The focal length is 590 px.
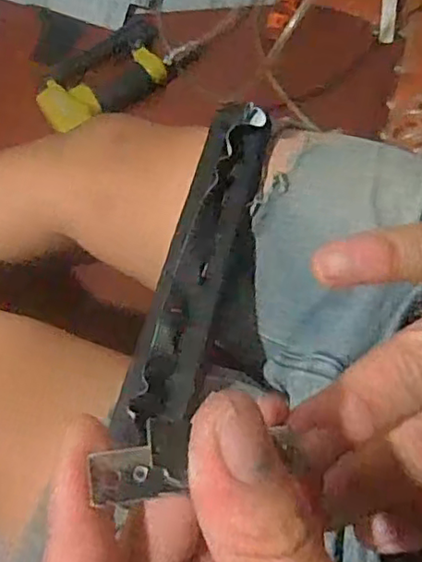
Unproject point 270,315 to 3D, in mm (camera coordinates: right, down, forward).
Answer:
(42, 21, 470)

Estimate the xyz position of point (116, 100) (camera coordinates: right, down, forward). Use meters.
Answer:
(-0.129, -0.249, 0.766)

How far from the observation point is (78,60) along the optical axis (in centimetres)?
76.5

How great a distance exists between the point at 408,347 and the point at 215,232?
0.259 metres

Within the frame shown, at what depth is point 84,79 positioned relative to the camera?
2.528ft

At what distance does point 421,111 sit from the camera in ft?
2.429

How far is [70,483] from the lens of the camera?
0.534 feet

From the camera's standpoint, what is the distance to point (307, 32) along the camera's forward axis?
805 millimetres

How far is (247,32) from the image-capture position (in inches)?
30.47

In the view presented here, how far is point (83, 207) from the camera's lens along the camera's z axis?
0.508 metres

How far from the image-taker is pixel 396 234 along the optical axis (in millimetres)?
196

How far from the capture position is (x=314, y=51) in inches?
31.65

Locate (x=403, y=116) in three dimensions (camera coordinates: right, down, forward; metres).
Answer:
(0.238, -0.211, 0.746)

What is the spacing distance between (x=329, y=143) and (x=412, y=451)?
318 mm
